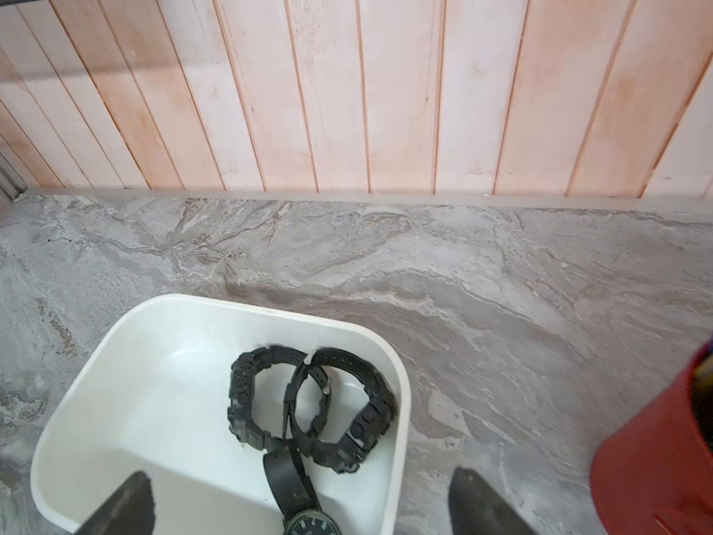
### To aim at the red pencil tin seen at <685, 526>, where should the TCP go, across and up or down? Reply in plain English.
Needs 167 mm to the right and 79 mm down to point at the red pencil tin.

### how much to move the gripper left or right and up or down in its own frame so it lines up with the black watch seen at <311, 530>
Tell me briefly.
Shift 2 mm to the right and 157 mm down.

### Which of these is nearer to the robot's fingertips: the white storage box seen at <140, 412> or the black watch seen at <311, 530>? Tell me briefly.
I'd say the black watch.

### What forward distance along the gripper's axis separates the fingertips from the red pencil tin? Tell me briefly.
43 mm or so.

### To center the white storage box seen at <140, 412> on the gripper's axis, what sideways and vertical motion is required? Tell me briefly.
You'd move 143 mm to the left and 155 mm down.

